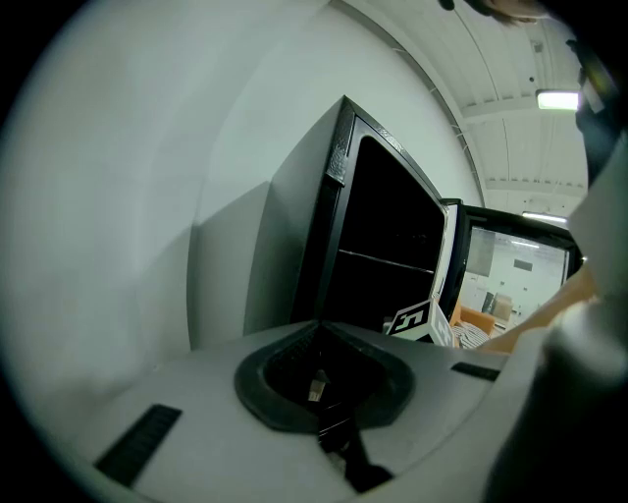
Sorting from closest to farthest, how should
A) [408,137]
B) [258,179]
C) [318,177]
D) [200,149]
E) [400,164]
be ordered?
[318,177] < [400,164] < [200,149] < [258,179] < [408,137]

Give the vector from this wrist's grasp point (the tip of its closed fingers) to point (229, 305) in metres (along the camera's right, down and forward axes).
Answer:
(-0.294, 0.128, 0.313)

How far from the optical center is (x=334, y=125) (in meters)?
0.126

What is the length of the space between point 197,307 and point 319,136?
0.543 m

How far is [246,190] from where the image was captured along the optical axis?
40.1 centimetres

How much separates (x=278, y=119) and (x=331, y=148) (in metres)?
0.455

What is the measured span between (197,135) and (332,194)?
1.362ft

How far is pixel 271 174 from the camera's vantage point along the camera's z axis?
425 millimetres

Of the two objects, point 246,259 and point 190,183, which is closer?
point 190,183

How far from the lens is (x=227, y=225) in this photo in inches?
15.43

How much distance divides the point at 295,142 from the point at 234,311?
607 millimetres

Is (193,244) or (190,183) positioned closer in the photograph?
(190,183)

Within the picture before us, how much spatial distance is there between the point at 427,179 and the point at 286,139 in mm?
434

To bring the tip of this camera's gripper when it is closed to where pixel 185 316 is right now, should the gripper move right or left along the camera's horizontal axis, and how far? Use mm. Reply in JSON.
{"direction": "left", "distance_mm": 367}

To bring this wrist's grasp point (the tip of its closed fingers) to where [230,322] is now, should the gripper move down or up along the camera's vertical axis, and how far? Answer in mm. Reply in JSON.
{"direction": "down", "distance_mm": 196}

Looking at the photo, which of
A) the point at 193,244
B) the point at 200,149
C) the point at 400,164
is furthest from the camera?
the point at 193,244

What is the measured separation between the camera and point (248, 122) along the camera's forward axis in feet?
1.158

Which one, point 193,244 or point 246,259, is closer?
point 193,244

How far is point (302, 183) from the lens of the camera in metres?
0.162

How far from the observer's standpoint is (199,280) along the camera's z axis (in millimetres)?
372

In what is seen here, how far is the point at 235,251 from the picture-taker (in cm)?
41.3

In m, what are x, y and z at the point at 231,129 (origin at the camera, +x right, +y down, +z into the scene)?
(-0.258, -0.359, 0.332)

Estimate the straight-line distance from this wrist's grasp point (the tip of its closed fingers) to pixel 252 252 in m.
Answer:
0.392

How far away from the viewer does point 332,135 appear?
126 millimetres

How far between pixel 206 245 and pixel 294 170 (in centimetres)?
35.1

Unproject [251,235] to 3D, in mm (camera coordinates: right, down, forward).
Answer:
(-201, -43, 430)

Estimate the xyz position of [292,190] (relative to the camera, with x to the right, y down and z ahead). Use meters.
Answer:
(-0.033, -0.080, 0.190)
